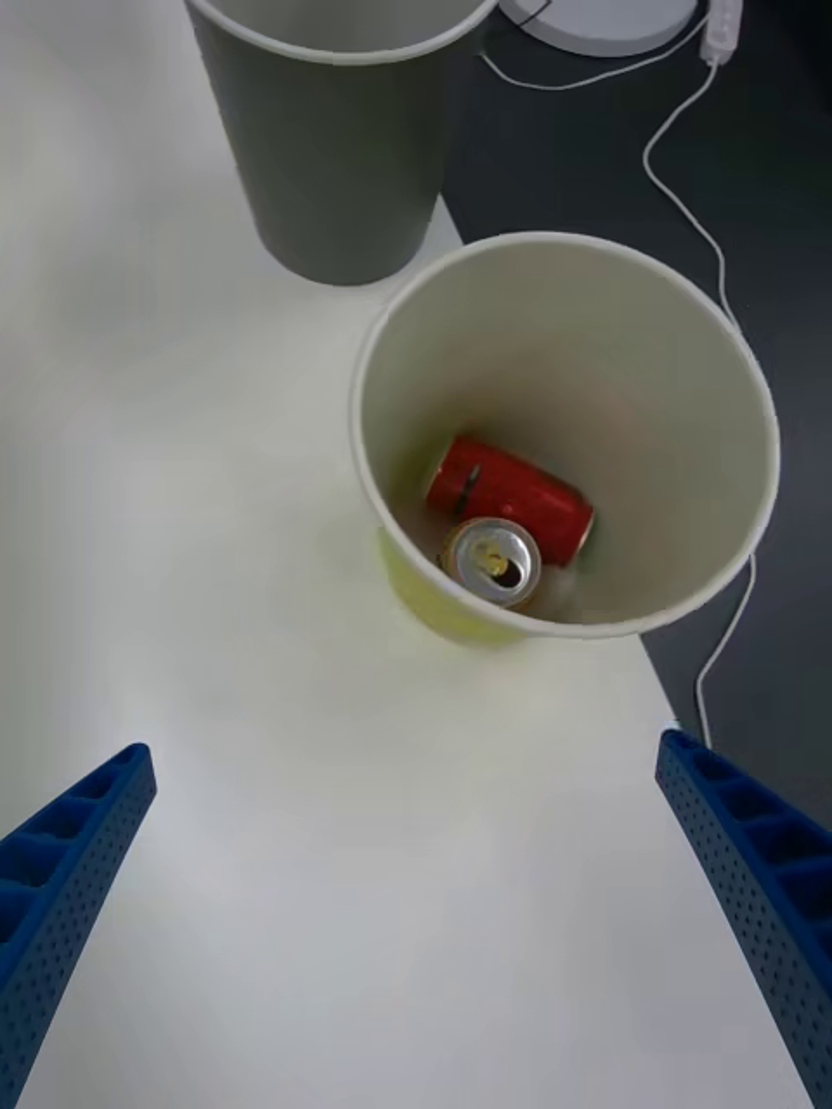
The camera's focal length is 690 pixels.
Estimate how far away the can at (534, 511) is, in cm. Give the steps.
Actual span ≈ 12.1 cm
Edge pixels: (439, 464), (587, 538)
Apparent span = √((587 − 439)² + (538 − 464)²) = 165 px
Depth = focal length × actual span ÷ apparent span = 690 × 12.1 ÷ 165 = 50.6 cm
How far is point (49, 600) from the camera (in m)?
0.50
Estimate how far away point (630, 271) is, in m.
0.35
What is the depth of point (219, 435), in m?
0.55
